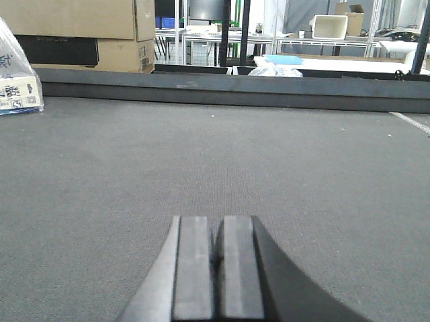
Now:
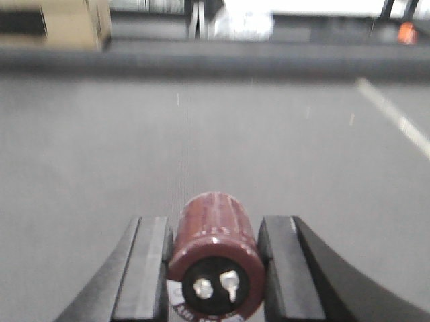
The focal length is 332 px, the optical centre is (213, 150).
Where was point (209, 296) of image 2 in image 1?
out of view
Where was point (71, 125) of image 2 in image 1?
[112, 128]
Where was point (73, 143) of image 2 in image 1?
[112, 139]
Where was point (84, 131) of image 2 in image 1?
[123, 132]
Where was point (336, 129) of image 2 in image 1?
[373, 143]
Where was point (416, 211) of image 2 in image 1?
out of view
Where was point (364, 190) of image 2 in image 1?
[408, 187]
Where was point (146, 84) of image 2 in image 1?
[183, 106]
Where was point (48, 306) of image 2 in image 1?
[74, 249]
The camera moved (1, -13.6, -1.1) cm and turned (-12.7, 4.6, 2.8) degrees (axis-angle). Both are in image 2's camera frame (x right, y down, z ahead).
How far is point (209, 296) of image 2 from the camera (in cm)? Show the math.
Same point in image 1: out of view, so can't triangulate
Depth by eye ≈ 9.8 cm
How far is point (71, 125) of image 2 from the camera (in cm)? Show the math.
Same point in image 1: (112, 128)
Lens distortion: small
Without the rotation = (112, 128) rotated by (12.7, -4.6, -2.8) degrees = (74, 56)
Shift in y = 56 − 125 = -69 px
Pixels from centre = 56 − 150 = -94 px
Depth = (focal length × move down − pixels from centre × move ahead) ÷ shift = (332 × (-13.6) − (-94) × (-1.1)) ÷ (-69) = (-4515.2 − 103.4) ÷ (-69) = -4618.6 ÷ (-69) = 66.9 cm
